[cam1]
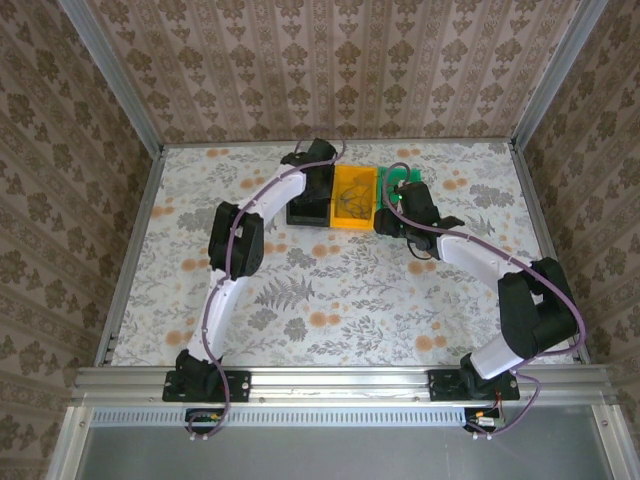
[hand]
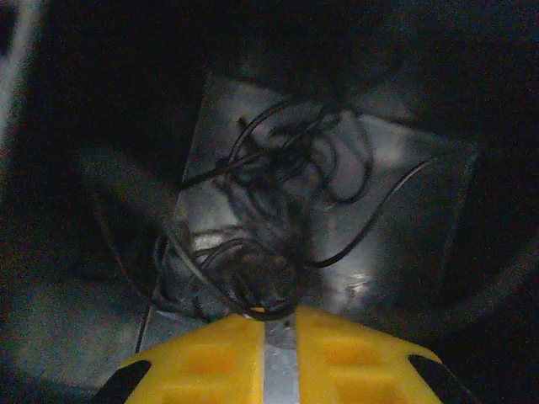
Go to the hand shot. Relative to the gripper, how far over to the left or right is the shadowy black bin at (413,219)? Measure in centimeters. right 4.8 cm
